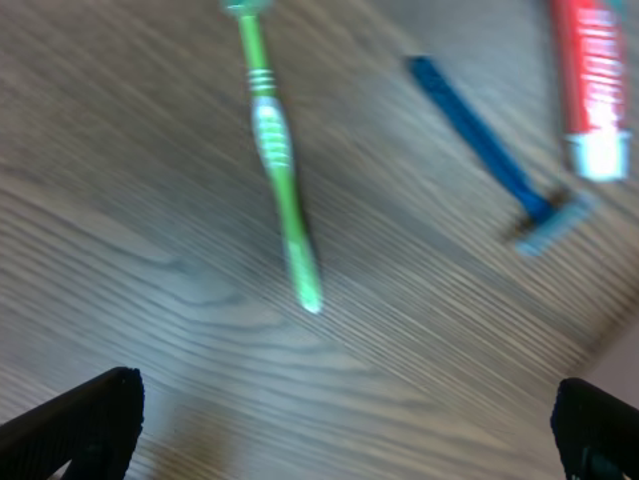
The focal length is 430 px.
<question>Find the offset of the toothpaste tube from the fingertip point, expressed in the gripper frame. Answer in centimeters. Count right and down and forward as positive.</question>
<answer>(10.6, -7.4, 13.8)</answer>
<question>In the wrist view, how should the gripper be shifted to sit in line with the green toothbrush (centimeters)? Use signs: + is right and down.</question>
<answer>(-3.7, -3.3)</answer>
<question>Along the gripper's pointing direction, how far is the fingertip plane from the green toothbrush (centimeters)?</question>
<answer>14.3</answer>
